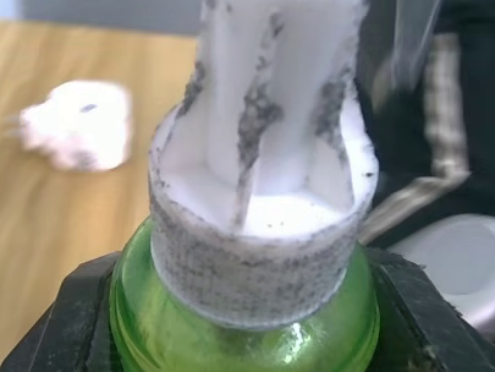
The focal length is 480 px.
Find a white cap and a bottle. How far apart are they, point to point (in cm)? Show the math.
White cap: pixel (264, 164), depth ≈ 5.4 cm
Bottle: pixel (246, 307), depth ≈ 5.8 cm
Difference across the image ≈ 1.7 cm
Depth difference = 5.8 − 5.4 = 0.4 cm
Straight-line distance = √(difference across the image² + depth difference²) = √(1.7² + 0.4²) = 1.7 cm
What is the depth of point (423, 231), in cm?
37.1
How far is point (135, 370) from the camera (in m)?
0.07
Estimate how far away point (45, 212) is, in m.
0.32
